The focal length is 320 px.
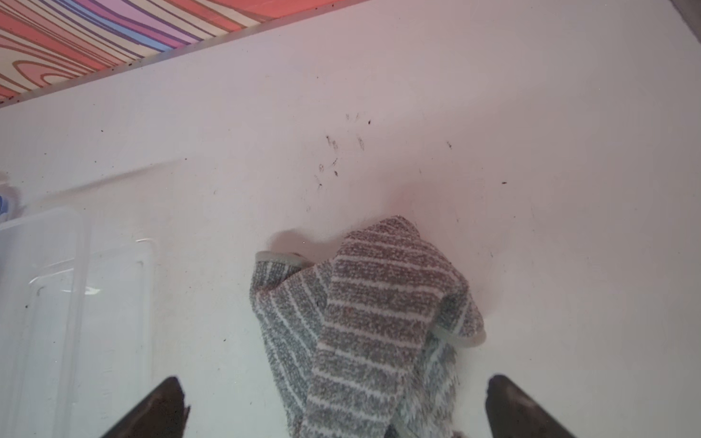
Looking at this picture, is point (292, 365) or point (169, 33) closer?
point (292, 365)

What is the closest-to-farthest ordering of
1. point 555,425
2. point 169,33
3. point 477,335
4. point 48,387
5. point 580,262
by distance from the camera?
1. point 555,425
2. point 477,335
3. point 580,262
4. point 48,387
5. point 169,33

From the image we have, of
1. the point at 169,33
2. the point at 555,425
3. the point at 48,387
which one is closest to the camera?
the point at 555,425

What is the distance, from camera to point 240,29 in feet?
1.27

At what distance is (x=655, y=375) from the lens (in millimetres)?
202

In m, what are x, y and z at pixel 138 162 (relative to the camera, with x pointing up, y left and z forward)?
(0.055, 0.220, 0.319)

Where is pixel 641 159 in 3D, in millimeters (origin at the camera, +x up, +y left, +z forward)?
(41, -212, 244)

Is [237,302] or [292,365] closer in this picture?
[292,365]

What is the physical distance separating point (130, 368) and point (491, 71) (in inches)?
15.15

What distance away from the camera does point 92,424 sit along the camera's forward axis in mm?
240

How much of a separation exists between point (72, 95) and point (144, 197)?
0.20 meters

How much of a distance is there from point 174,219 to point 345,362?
0.21m

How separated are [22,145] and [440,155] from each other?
1.546 ft

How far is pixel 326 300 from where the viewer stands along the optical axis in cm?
20.6

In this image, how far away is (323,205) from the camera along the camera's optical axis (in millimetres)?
272

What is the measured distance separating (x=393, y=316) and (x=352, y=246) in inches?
1.80

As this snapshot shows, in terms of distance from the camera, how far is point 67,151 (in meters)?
0.34

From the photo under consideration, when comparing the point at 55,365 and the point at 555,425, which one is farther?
the point at 55,365

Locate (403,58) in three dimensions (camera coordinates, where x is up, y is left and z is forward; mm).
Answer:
(145, -50, 309)

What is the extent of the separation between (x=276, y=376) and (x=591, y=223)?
0.24 m

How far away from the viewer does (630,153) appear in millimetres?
247

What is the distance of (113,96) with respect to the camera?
14.09 inches

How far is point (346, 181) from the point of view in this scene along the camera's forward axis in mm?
275
